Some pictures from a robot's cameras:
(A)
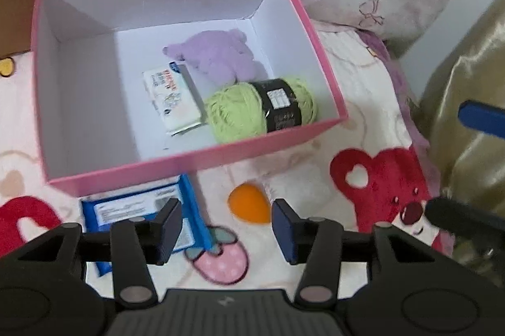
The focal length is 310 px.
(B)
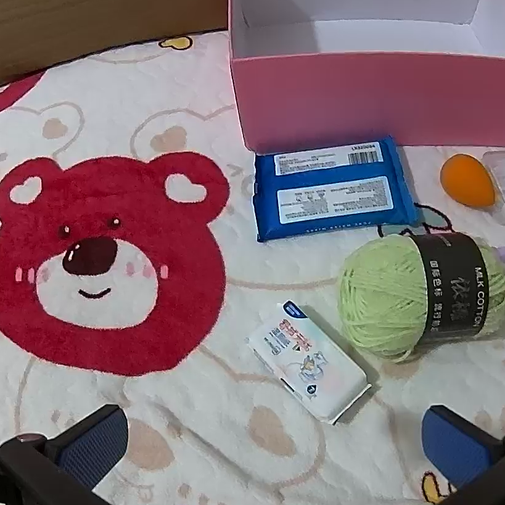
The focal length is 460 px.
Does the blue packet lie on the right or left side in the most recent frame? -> Right.
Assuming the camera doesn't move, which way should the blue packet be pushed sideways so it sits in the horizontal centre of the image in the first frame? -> Right.
